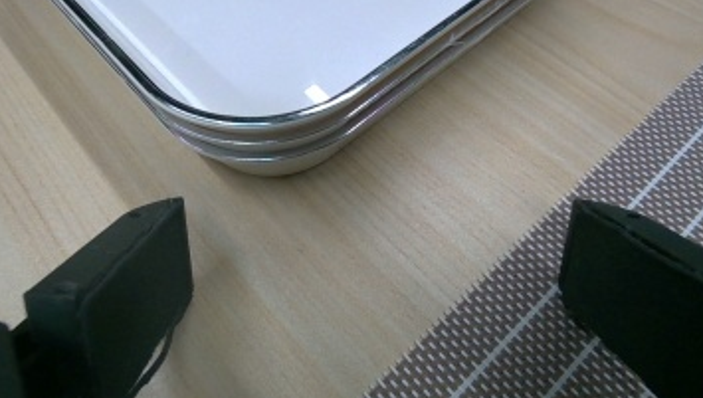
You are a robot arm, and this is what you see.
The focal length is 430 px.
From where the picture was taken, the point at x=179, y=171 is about 11.3 centimeters away.
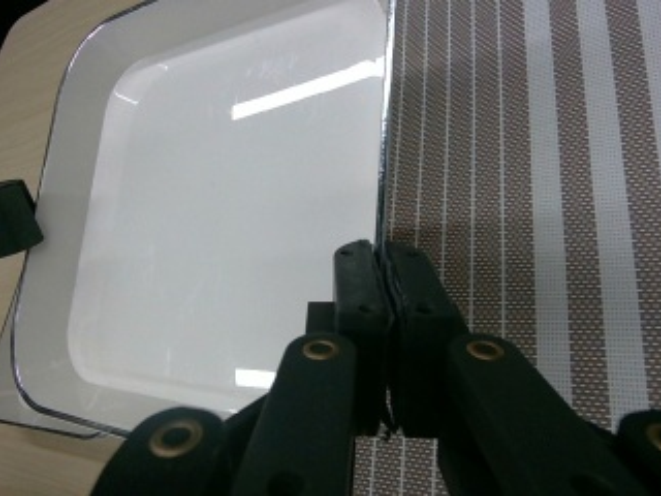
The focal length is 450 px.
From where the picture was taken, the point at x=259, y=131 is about 16.9 centimeters away.
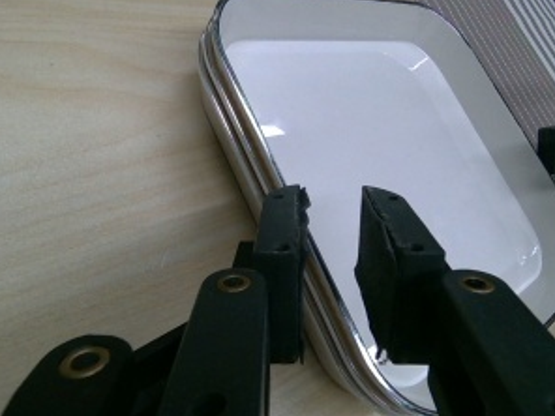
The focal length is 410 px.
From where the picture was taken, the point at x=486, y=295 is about 6.3 centimeters away.
